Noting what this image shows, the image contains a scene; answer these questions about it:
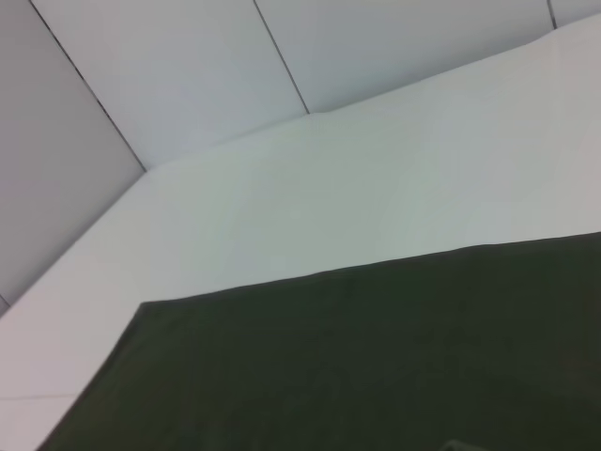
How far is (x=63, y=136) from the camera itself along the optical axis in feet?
3.329

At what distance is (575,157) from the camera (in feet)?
1.673

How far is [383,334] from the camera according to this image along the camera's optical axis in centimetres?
43.1

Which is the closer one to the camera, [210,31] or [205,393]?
[205,393]

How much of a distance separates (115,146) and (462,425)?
94.0cm

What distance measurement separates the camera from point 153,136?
1.103 m

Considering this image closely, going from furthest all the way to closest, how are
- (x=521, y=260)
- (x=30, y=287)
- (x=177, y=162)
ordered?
1. (x=177, y=162)
2. (x=30, y=287)
3. (x=521, y=260)

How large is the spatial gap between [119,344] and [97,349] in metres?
0.038

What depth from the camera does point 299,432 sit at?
390 millimetres

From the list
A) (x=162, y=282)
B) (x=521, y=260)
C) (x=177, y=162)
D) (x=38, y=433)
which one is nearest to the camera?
(x=521, y=260)

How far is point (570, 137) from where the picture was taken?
54.0cm

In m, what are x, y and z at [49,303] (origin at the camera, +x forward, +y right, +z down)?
(0.816, -0.365, 0.109)

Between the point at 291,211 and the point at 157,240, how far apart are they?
0.241 m

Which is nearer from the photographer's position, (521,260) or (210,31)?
(521,260)

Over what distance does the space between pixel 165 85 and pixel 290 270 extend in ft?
1.907

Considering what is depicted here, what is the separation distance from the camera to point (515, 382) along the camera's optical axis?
1.125ft

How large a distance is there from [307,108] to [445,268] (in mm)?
561

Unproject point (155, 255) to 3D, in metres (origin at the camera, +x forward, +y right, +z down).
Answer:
(0.781, -0.206, 0.038)

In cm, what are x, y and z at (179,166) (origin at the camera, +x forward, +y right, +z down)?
(107.5, -23.8, -11.5)

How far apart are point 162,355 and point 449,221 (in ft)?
0.988

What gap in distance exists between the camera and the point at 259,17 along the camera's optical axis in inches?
34.75

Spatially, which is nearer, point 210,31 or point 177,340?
point 177,340

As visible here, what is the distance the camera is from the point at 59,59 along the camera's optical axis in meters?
1.027
